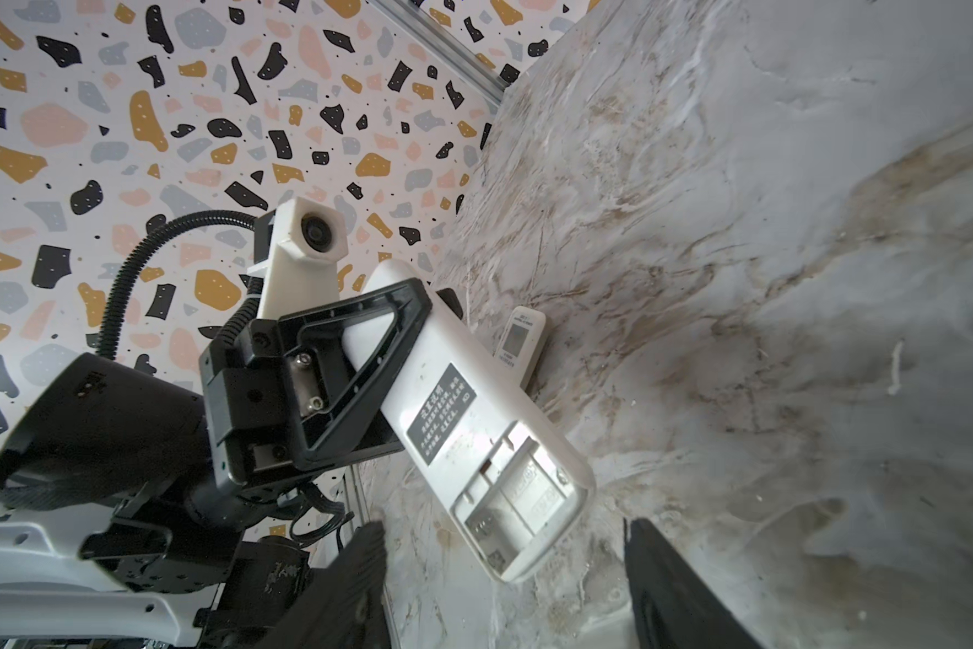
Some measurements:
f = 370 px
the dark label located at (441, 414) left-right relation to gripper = left
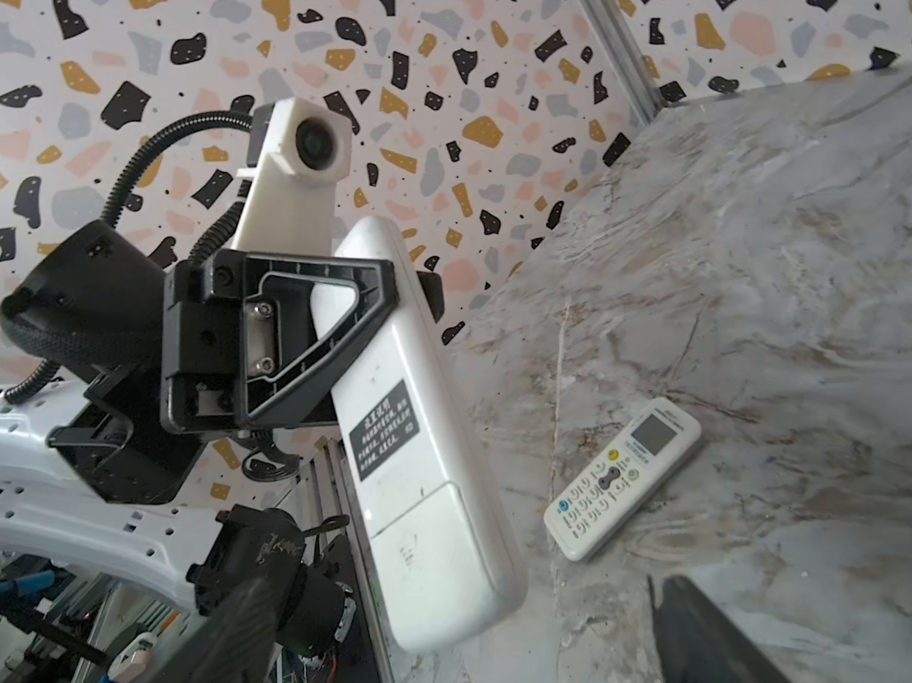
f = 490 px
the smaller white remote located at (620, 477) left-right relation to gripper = right
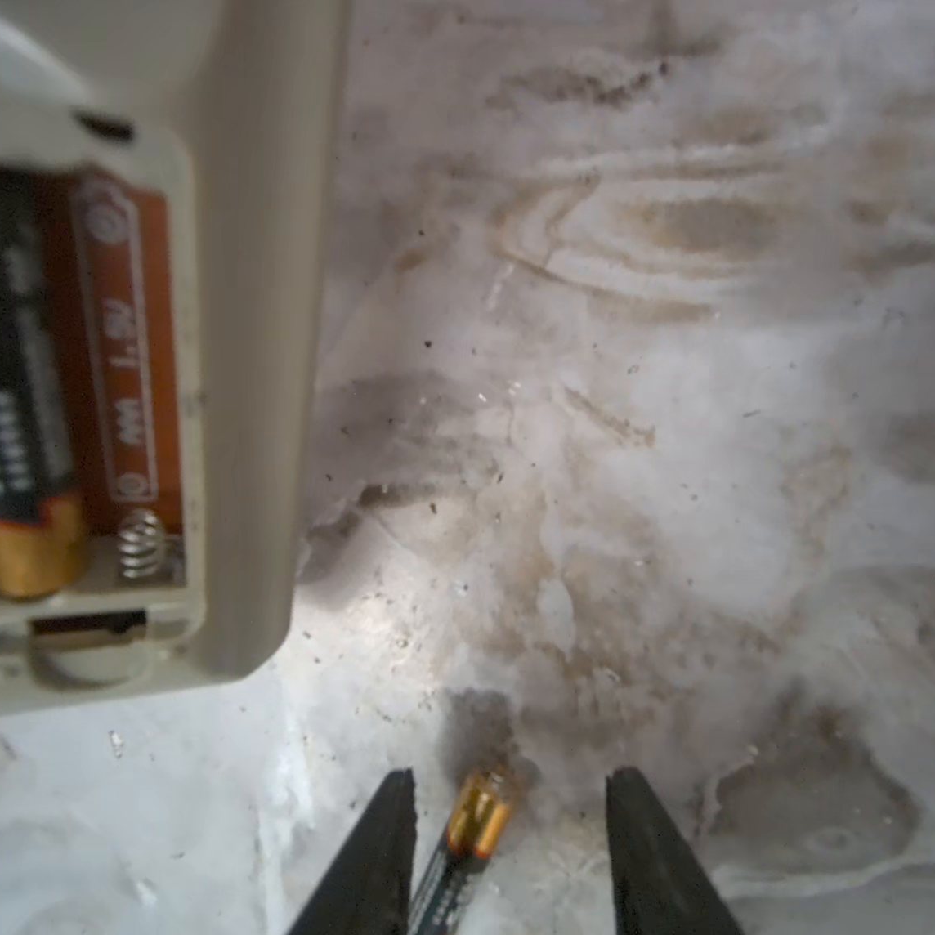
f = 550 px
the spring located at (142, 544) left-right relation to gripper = left
